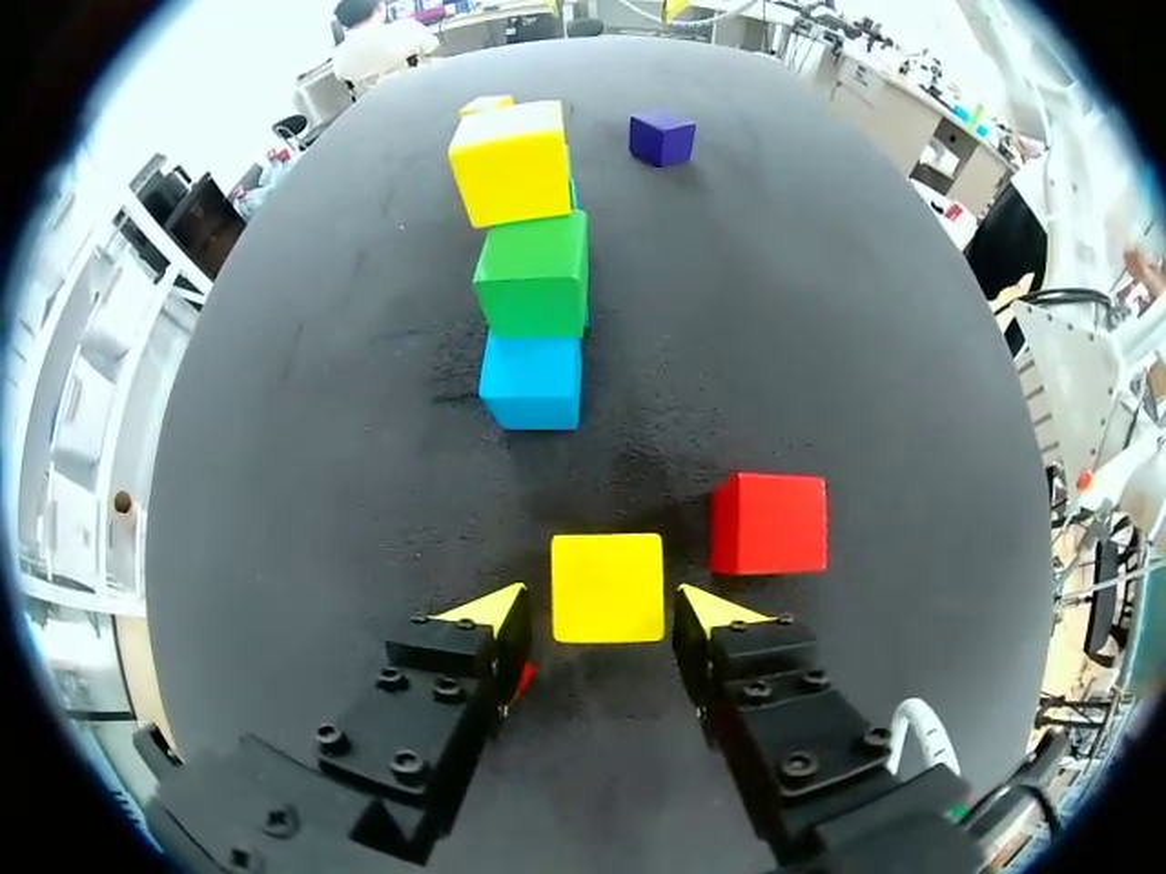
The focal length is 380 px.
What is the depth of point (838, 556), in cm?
12.7
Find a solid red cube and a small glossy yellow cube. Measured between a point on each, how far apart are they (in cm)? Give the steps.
Solid red cube: pixel (769, 525), depth ≈ 10.7 cm
Small glossy yellow cube: pixel (607, 587), depth ≈ 9.8 cm
Difference across the image ≈ 5.1 cm
Depth difference = 10.7 − 9.8 = 0.9 cm
Distance = √(difference across the image² + depth difference²) = √(5.1² + 0.9²) = 5.2 cm
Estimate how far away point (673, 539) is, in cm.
13.2
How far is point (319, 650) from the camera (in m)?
0.116
